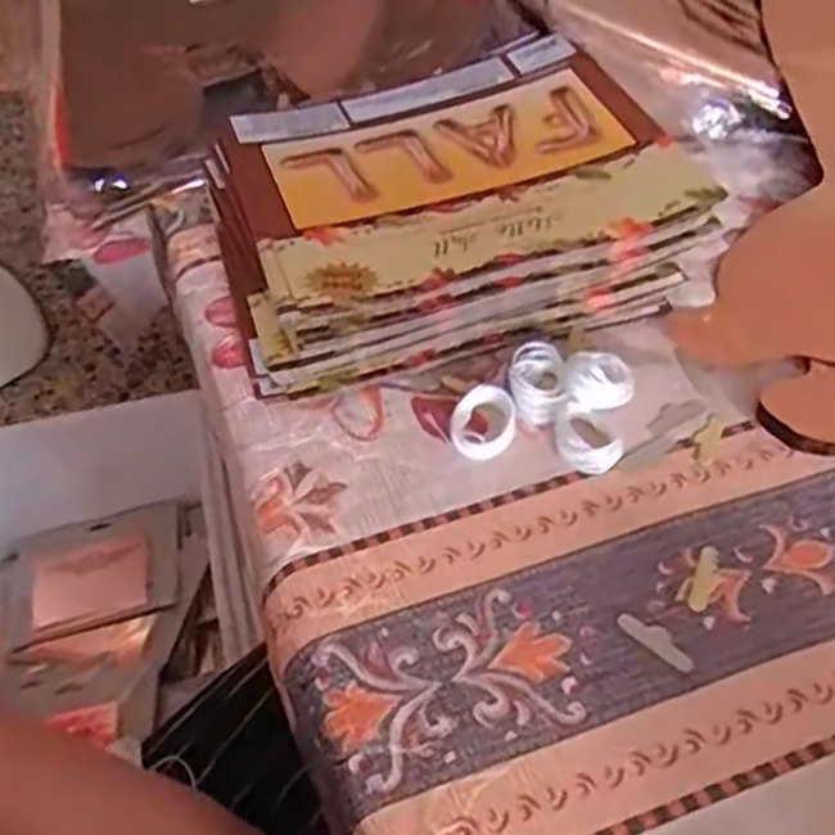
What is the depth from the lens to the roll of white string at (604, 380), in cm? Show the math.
Edge pixels: (566, 379), (634, 379)
True size across the view ≈ 2.9 cm
Apparent size = 634 − 566 = 68 px
Focal length ≈ 860 px
Distance = focal length × true size ÷ apparent size = 860 × 2.9 ÷ 68 = 36.7 cm
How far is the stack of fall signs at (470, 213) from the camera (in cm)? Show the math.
Edge pixels: (244, 300), (723, 191)
True size across the view ≈ 24.4 cm
Apparent size = √((723 − 244)² + (300 − 191)²) = 491 px
Distance = focal length × true size ÷ apparent size = 860 × 24.4 ÷ 491 = 42.7 cm
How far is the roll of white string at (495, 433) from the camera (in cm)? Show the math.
Edge pixels: (484, 383), (483, 461)
True size across the view ≈ 3.2 cm
Apparent size = √((484 − 483)² + (461 − 383)²) = 78 px
Distance = focal length × true size ÷ apparent size = 860 × 3.2 ÷ 78 = 35.3 cm
